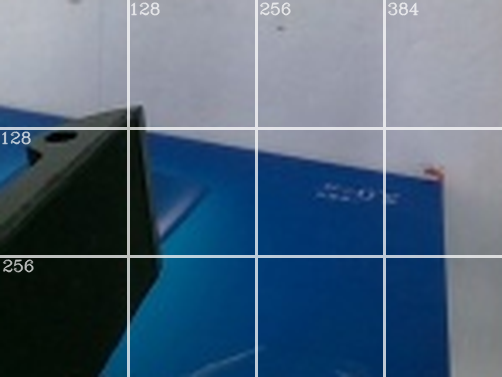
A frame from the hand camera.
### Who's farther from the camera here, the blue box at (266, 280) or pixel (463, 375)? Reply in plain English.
From the camera's viewpoint, the farther of the blue box at (266, 280) and pixel (463, 375) is pixel (463, 375).

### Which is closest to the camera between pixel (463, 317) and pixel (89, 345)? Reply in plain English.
Comparing pixel (463, 317) with pixel (89, 345), the nearer to the camera is pixel (89, 345).

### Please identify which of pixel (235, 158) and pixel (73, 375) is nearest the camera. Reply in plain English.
The nearer to the camera, of pixel (235, 158) and pixel (73, 375), is pixel (73, 375).

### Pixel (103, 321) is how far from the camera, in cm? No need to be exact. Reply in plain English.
The estimated depth of pixel (103, 321) from the camera is 10 cm.

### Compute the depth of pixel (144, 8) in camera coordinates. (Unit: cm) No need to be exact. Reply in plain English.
From the lens, pixel (144, 8) is about 32 cm away.

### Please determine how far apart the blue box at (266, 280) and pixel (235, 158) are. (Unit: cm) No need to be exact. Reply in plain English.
Pixel (235, 158) lies at a distance from the blue box at (266, 280) of about 10 cm.

